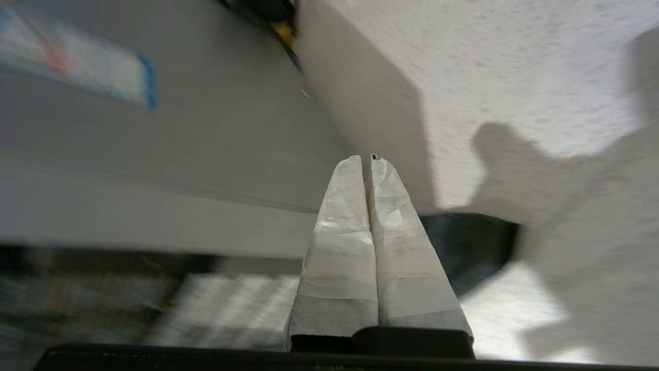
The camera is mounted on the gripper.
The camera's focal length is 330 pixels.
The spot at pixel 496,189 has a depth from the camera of 19.5 cm.
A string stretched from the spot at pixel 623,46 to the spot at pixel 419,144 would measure 12.2 cm.
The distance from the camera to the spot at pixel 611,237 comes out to 15.2 cm.
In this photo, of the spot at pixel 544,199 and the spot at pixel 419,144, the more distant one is the spot at pixel 419,144.
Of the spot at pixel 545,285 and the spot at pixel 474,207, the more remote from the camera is the spot at pixel 474,207.
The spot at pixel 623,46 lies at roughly 15.9 cm from the camera.
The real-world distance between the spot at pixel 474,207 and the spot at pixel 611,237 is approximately 6.8 cm.
